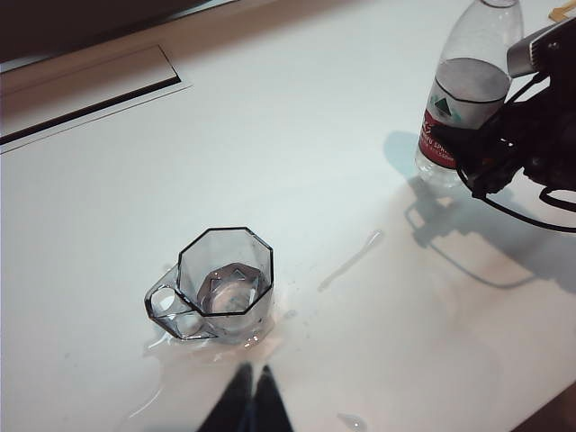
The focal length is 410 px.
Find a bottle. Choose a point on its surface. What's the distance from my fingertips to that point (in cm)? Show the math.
Where the fingertips would meet: pixel (255, 380), depth ≈ 9.5 cm
Bottle: pixel (471, 85), depth ≈ 35.7 cm
Ahead = object depth - fingertip depth = 35.7 - 9.5 = 26.2 cm
Right of the fingertips ≈ 16.2 cm
Down from the fingertips ≈ -15.3 cm
Total distance = √(ahead² + right² + down²) = √(26.2² + 16.2² + (-15.3)²) = 34.4 cm
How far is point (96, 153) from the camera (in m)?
0.520
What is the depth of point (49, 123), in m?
0.545
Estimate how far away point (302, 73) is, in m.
0.604
